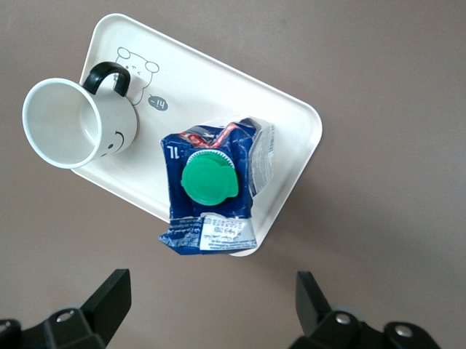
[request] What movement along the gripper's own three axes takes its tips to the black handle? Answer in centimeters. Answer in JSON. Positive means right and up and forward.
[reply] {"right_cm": -12.4, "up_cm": 15.7, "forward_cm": 15.2}
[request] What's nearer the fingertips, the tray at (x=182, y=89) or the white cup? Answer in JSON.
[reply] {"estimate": "tray"}
